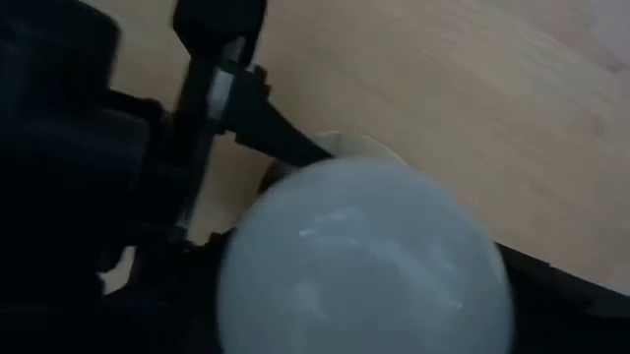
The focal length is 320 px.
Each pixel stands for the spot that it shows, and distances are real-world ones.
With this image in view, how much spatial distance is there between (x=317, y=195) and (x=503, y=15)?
0.203m

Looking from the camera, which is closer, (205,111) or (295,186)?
(295,186)

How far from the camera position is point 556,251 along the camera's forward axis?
0.648 ft

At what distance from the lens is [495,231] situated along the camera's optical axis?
0.199m

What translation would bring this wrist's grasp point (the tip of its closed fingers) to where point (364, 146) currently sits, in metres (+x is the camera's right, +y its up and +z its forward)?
(0.019, 0.038, 0.089)

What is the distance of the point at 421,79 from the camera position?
0.656 ft

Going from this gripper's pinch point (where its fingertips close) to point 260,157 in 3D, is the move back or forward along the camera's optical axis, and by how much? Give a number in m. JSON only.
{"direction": "forward", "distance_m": 0.096}

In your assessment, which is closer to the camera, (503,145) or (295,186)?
(295,186)

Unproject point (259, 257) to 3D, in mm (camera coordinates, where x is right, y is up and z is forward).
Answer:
(-12, -17, 68)

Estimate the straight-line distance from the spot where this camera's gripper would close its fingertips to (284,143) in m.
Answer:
0.049

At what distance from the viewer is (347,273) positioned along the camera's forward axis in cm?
6.5

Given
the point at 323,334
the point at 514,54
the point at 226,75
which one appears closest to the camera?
the point at 323,334

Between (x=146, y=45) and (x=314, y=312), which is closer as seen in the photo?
(x=314, y=312)

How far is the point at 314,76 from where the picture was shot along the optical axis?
0.203m

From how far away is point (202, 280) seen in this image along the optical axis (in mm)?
72

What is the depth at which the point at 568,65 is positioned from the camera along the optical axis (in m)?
0.196

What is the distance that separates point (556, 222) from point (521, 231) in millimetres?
22

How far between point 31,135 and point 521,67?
23.5 centimetres

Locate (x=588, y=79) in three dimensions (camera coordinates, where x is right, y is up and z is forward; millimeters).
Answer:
(167, 61, 196)

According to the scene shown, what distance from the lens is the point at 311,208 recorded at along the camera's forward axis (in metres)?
0.068

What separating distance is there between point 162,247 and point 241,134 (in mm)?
55

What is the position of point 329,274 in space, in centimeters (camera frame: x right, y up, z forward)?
(0.2, -1.9, 6.5)

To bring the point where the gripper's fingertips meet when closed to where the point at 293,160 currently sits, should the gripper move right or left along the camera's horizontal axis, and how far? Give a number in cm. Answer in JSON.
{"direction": "left", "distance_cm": 2.1}

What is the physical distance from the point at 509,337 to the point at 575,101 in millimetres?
190

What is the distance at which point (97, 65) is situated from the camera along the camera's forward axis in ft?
0.225

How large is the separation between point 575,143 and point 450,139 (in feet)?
0.252

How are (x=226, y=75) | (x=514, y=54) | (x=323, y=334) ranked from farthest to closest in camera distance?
(x=514, y=54) > (x=226, y=75) > (x=323, y=334)
